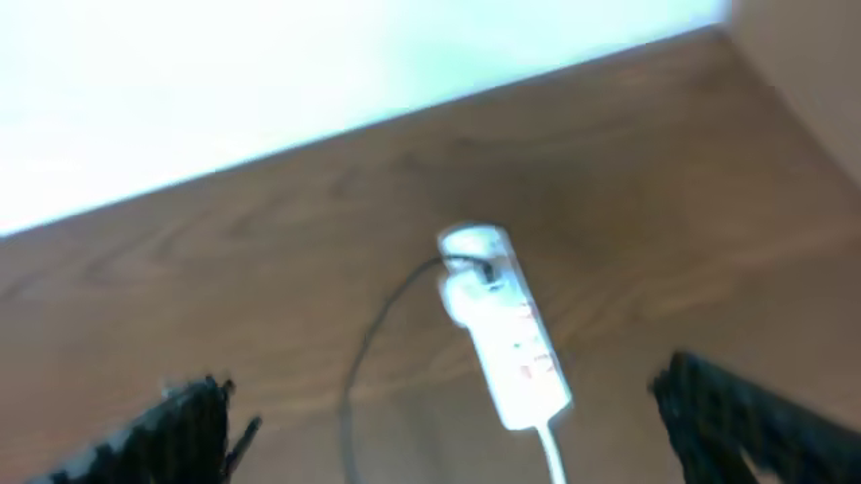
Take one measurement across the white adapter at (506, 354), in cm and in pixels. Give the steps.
Physical size ≈ 7.1 cm
Endpoints: (482, 365), (548, 338)
Apparent size = √((548 - 482)² + (365 - 338)²) = 71 px
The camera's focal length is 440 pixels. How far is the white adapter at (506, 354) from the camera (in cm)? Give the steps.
Depth = focal length · physical size / apparent size = 440 · 7.1 / 71 = 44.0 cm
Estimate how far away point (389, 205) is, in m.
0.540
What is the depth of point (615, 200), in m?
0.502
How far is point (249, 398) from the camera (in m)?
0.457
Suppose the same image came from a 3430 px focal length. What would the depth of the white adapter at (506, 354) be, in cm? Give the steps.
Depth = focal length · physical size / apparent size = 3430 · 7.1 / 71 = 343.0 cm
